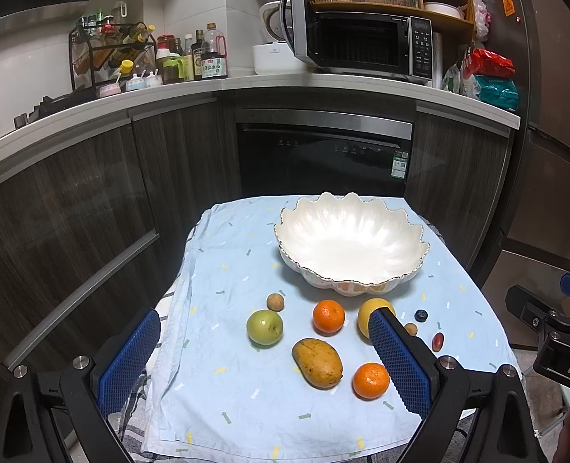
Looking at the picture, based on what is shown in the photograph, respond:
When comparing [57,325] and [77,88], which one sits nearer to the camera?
[57,325]

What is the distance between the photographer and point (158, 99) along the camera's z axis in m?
0.53

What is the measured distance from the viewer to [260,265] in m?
0.46

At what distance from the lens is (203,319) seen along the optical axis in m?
0.35

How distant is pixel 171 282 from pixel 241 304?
0.49m

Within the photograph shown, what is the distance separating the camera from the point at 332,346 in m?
0.29

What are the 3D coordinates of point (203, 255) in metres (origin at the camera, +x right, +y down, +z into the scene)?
(-0.156, 0.046, 0.470)

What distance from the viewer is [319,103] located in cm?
68.7

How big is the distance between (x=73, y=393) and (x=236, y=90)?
2.923ft

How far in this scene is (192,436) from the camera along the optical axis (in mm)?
196

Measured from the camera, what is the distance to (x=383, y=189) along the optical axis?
2.468 feet

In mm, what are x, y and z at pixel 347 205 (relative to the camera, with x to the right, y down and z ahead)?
(139, -59, 553)

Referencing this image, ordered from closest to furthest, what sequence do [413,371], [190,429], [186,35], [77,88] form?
[413,371], [190,429], [77,88], [186,35]

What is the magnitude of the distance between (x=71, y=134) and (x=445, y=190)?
3.214 ft

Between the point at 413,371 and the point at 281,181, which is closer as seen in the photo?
the point at 413,371

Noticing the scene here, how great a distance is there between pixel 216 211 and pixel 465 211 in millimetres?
752

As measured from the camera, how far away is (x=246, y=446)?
19.7 cm

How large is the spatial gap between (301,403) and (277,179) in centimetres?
74.9

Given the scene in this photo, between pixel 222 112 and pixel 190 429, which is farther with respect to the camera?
pixel 222 112

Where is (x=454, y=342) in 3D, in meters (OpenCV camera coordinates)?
(0.263, 0.165, 0.295)

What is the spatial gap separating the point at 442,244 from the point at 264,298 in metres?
0.41

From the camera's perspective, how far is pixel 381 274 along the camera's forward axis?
427 millimetres

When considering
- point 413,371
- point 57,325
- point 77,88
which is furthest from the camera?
point 77,88
